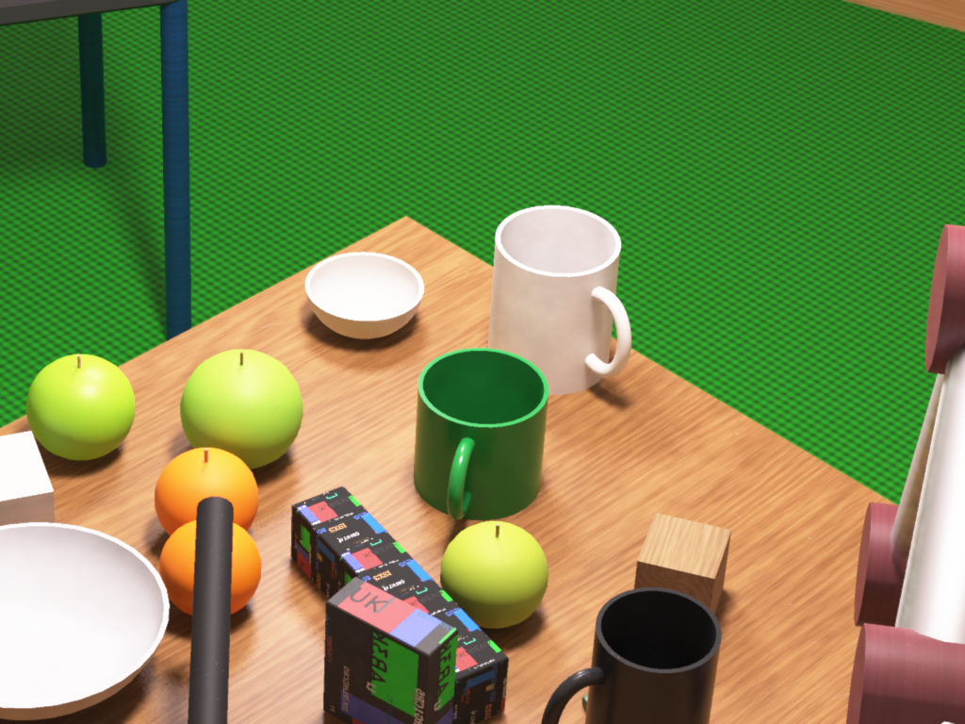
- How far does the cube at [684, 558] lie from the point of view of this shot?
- approximately 5.5 ft
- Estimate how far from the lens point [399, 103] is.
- approximately 11.1 ft
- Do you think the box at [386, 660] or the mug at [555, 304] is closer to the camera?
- the box
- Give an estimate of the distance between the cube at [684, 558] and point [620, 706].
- approximately 0.6 ft
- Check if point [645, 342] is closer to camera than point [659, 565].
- no
